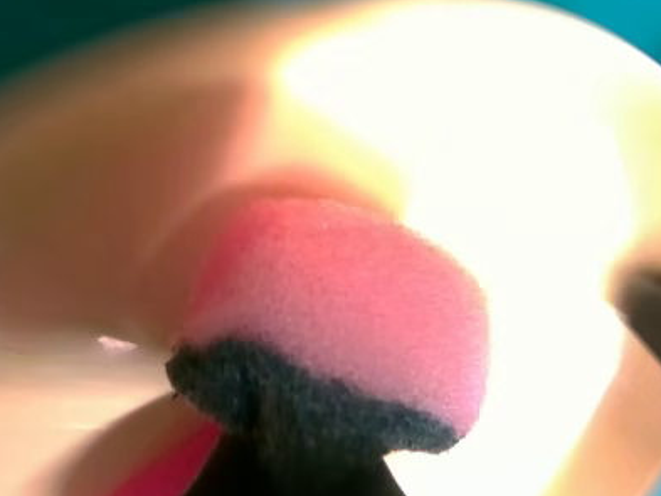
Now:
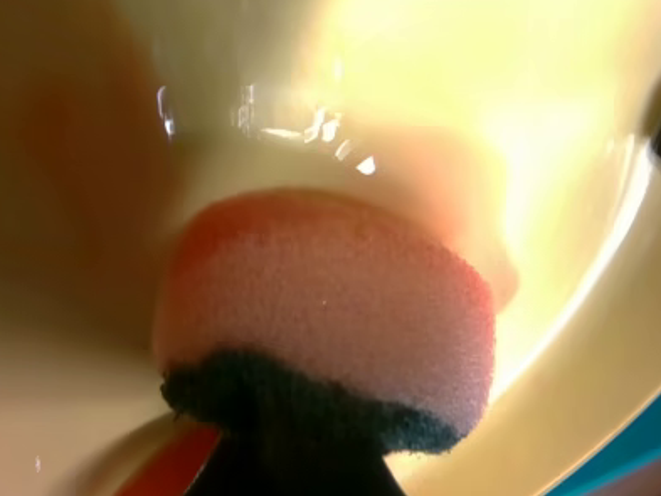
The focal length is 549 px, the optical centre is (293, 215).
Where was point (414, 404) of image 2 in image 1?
moved
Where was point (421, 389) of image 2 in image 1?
moved
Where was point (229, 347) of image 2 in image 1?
moved
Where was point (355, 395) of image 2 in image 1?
moved
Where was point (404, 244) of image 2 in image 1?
moved
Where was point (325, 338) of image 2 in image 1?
moved
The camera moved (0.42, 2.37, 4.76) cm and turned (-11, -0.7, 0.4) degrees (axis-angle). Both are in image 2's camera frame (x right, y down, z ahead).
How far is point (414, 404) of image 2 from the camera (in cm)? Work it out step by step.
Same point in image 1: it moved, so can't triangulate
Depth ≈ 6.9 cm
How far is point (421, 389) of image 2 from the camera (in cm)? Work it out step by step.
Same point in image 1: it moved, so can't triangulate
Depth ≈ 7.0 cm
